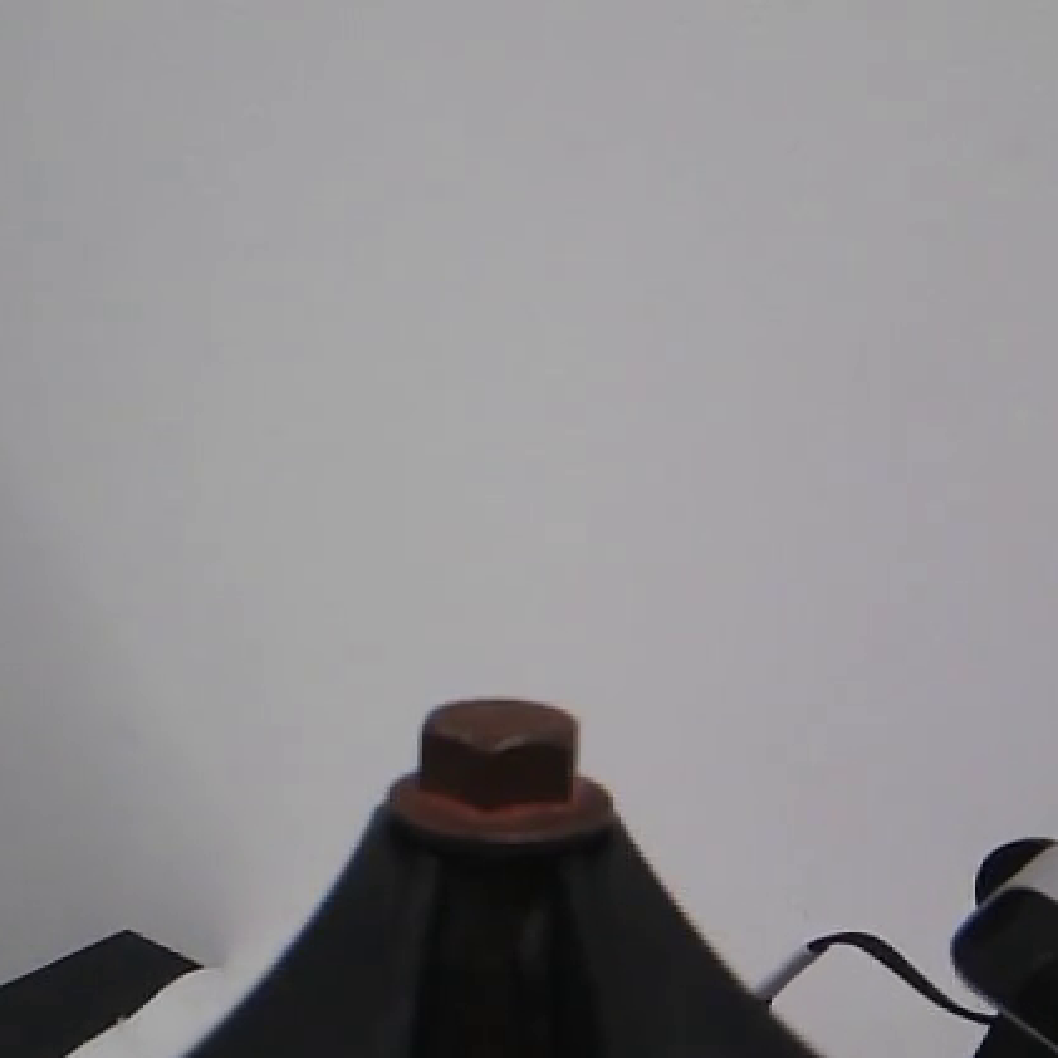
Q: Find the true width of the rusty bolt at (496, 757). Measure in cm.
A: 1.4 cm
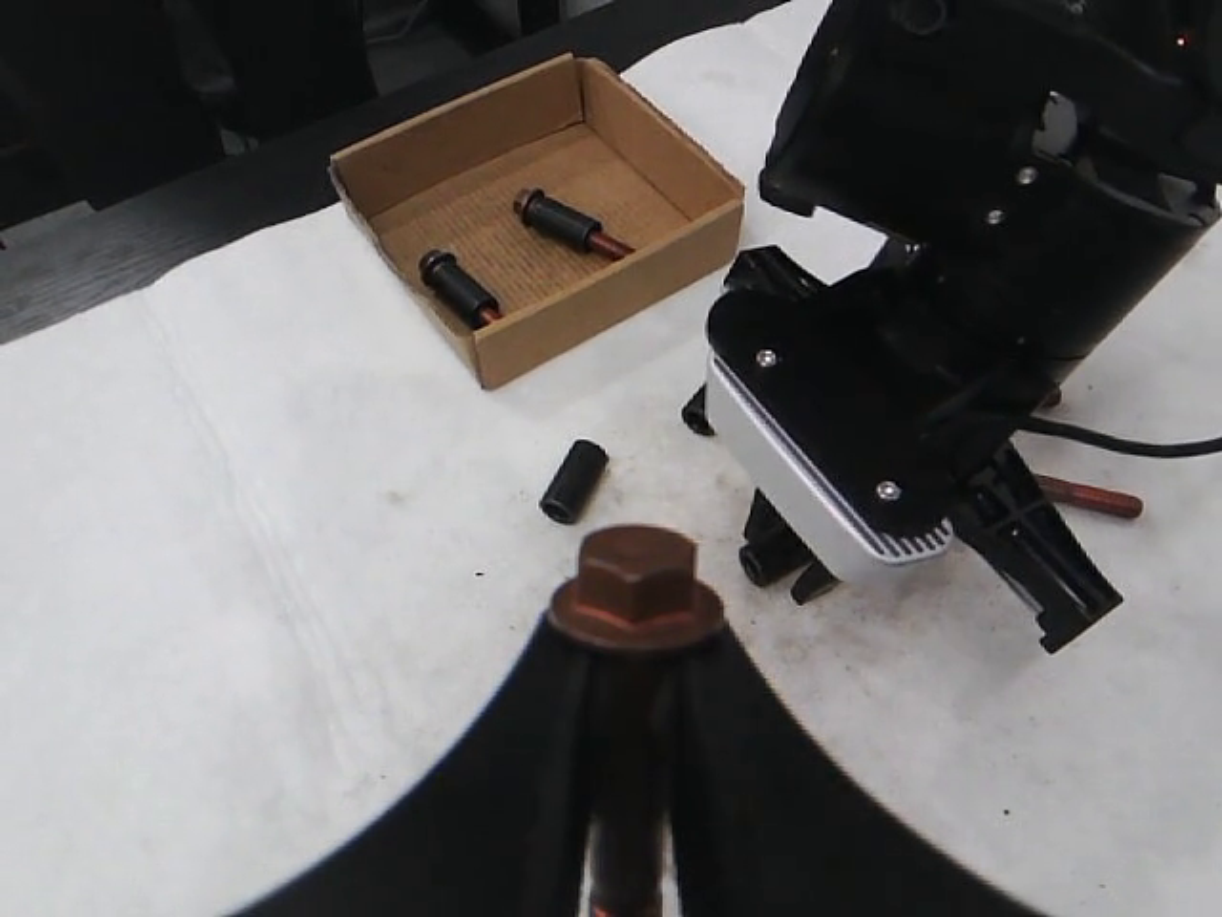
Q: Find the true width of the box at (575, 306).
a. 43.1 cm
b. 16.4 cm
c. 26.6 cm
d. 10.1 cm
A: b
